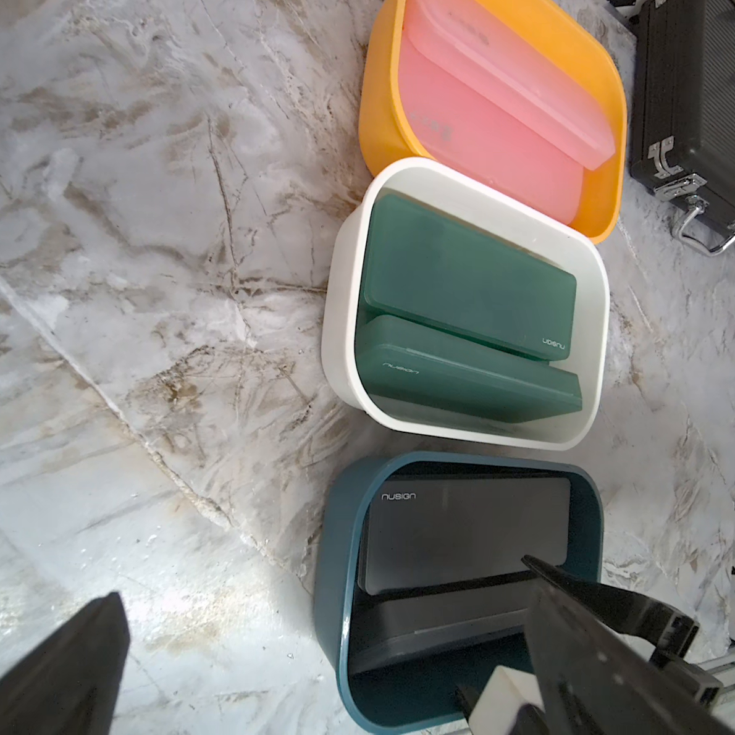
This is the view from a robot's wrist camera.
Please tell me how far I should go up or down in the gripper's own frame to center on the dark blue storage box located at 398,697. Down: 20.5 centimetres.
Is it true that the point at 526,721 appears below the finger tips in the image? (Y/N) Y.
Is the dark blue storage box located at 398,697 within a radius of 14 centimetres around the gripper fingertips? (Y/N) N.
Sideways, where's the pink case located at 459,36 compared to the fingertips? Right: 8.9 centimetres.
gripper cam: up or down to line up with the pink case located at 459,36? Up.
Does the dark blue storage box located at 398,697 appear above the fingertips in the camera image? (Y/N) N.
